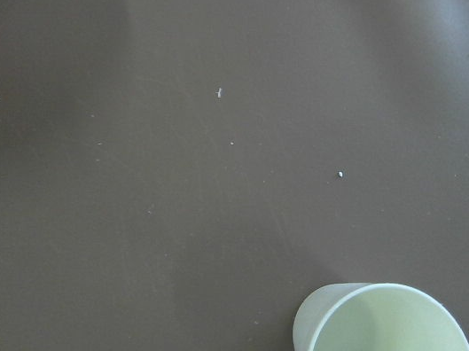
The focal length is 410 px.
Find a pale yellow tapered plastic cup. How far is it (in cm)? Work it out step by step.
Position in the image: (382, 323)
Edges: (295, 316), (452, 316)
Size in pixels = 452 - 295 = 157 px
True size ≈ 8.2 cm
Distance = focal length · true size / size in pixels = 410 · 8.2 / 157 = 21.4 cm
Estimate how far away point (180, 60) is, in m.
0.27
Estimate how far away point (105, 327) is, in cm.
23.3
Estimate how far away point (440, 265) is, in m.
0.26
